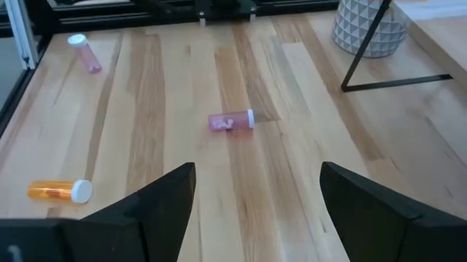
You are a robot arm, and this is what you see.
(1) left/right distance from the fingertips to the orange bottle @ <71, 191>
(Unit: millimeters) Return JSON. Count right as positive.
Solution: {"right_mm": -202}
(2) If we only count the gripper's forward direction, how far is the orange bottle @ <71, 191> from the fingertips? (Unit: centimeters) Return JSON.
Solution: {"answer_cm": 13.2}
